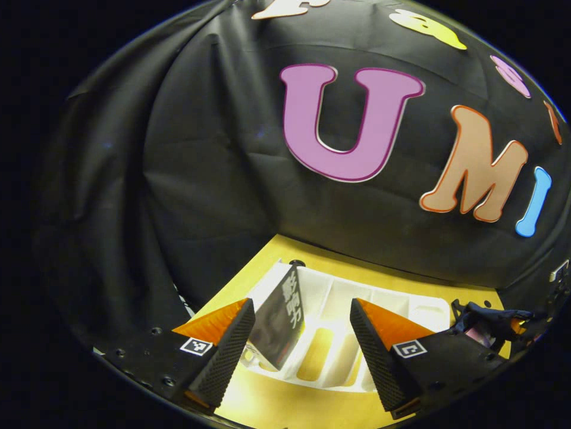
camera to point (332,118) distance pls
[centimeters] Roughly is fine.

The camera is 37 cm from point (332,118).

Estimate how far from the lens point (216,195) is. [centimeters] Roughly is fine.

Roughly 58 cm.

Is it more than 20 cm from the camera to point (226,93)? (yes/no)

yes

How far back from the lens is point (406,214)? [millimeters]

Maybe 423 mm.

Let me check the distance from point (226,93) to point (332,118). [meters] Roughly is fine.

About 0.32 m, straight-line.

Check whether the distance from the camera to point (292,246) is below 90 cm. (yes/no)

yes

